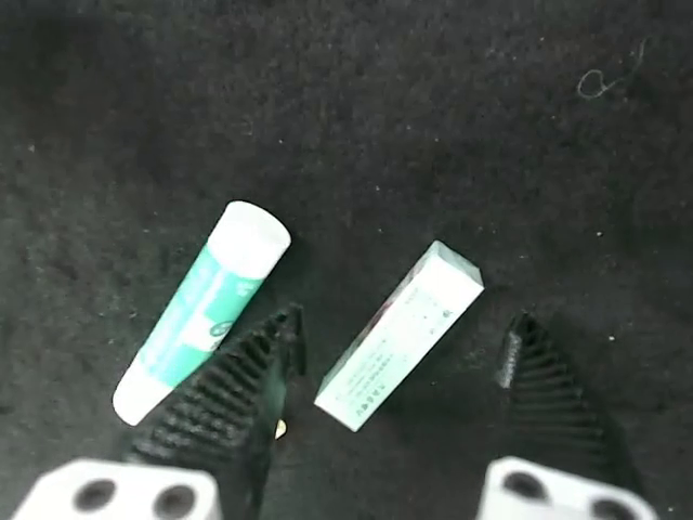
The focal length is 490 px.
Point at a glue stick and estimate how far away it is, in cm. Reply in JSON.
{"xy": [200, 309], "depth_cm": 14.7}
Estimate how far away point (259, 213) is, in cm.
14.5
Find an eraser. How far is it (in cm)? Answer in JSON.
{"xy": [400, 335], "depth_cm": 13.7}
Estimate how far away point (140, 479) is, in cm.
7.5
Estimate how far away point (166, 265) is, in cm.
16.4
